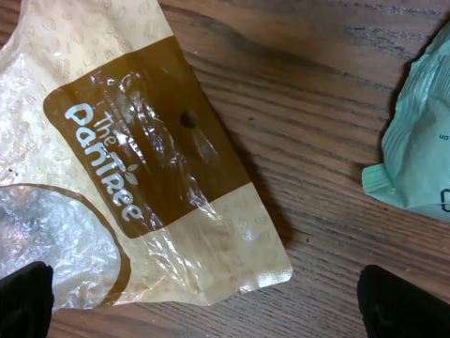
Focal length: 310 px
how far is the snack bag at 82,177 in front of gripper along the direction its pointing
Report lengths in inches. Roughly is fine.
2 inches
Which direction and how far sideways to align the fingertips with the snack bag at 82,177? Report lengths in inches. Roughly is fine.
left: 2 inches
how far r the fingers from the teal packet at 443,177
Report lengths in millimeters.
78 millimeters
